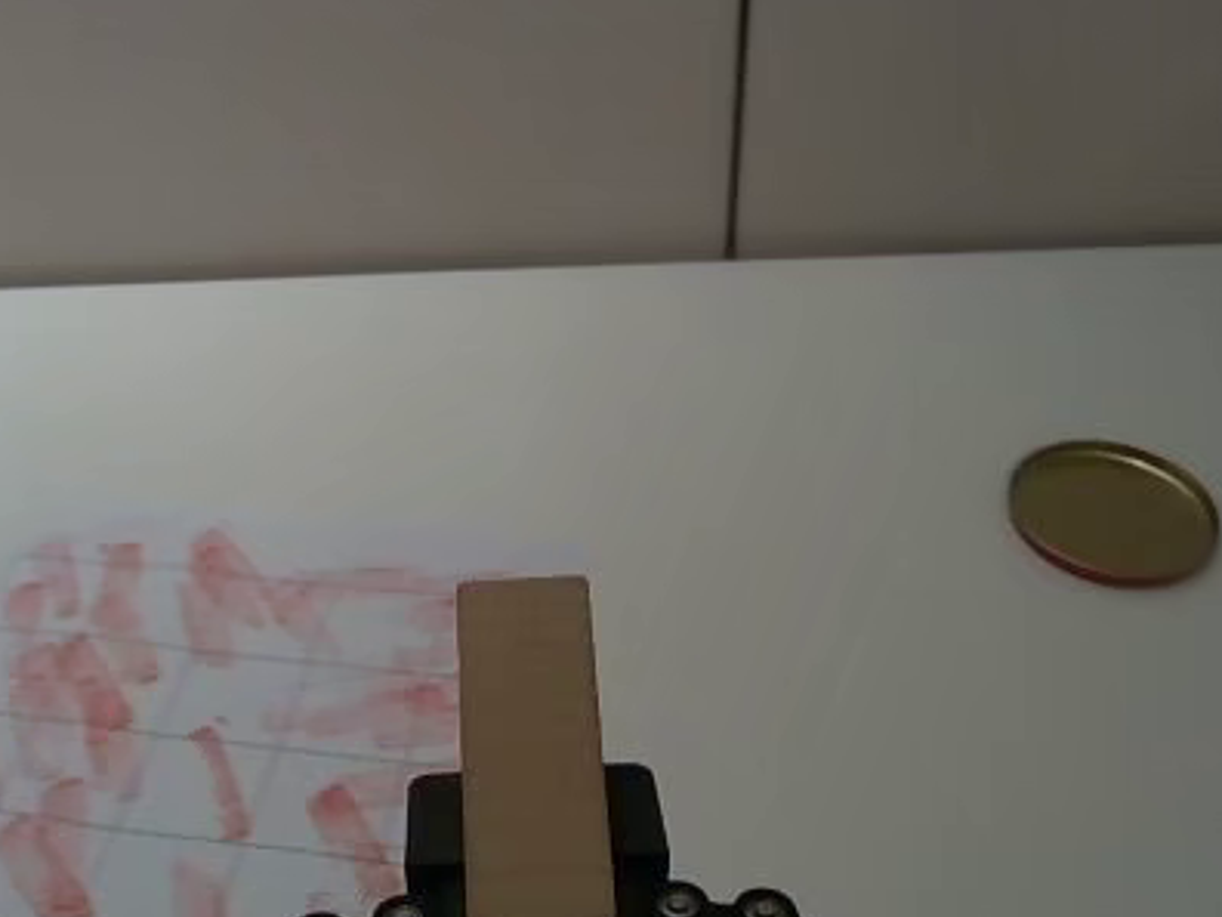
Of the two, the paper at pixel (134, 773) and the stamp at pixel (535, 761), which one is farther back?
The paper.
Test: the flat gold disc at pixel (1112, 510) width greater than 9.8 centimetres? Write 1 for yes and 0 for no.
0
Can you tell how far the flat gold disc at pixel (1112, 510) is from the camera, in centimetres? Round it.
Roughly 40 centimetres.
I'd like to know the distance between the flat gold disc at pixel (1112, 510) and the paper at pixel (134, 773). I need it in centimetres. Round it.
Roughly 32 centimetres.
